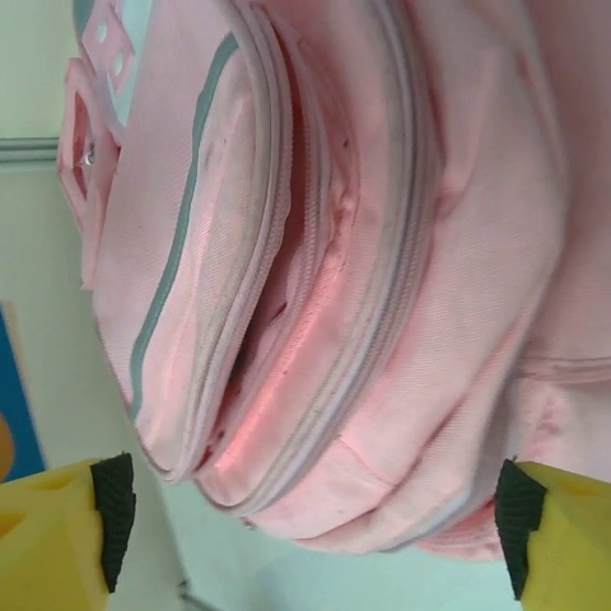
How far is the zipper gaping slightly at pixel column 287, row 243 from where the fingertips are?
Approximately 8.4 cm.
Along the line the hand is pointing, how far ahead of the fingertips does the bag at pixel column 413, row 255 lie?
Approximately 6.6 cm.
In the end effector frame, what up/down move lines me up with the bag at pixel column 413, row 255?
Up 2.1 cm.
Operator check: the bag at pixel column 413, row 255 left or right of TCP?
Right.
